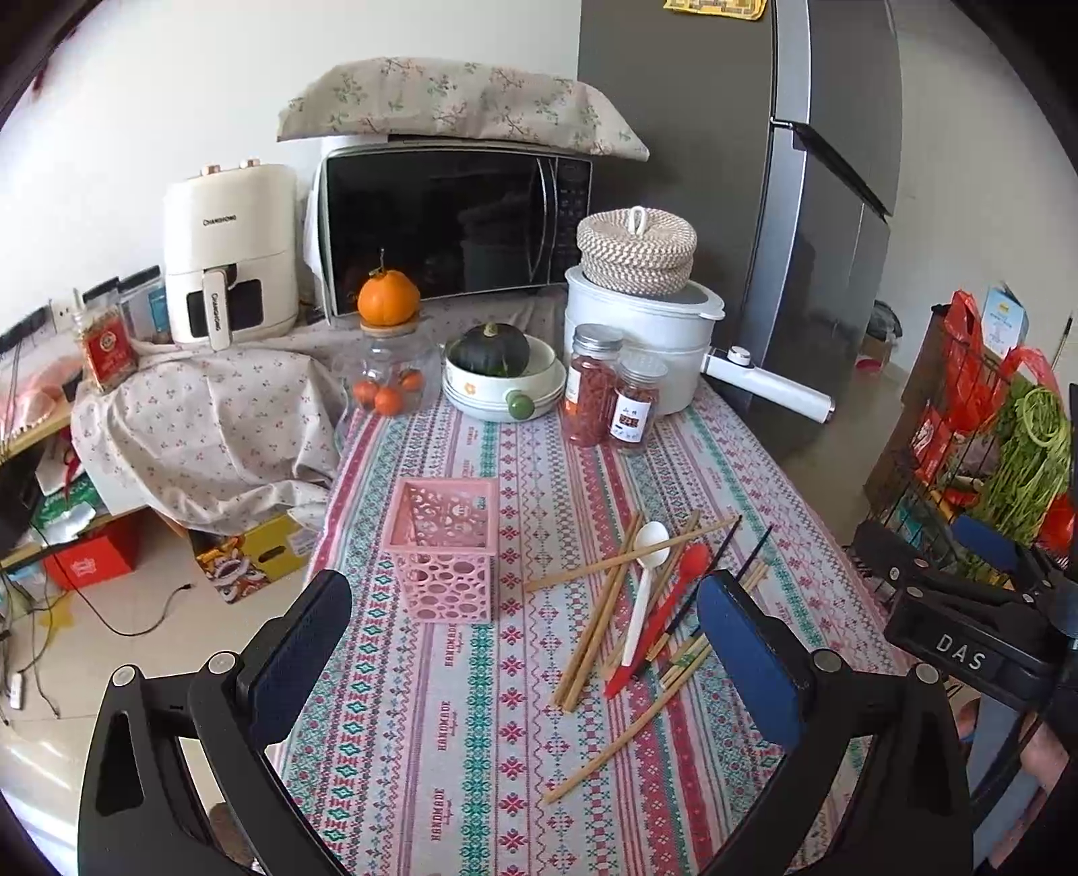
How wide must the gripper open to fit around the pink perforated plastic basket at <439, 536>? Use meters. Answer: About 0.075 m.
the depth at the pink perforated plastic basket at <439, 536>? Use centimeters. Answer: Somewhere near 34.8 cm.
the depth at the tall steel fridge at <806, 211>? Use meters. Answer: About 0.482 m.
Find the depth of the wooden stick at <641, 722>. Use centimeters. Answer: Approximately 24.7 cm.
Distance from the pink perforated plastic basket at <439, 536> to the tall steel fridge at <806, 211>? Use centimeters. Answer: 73.5 cm
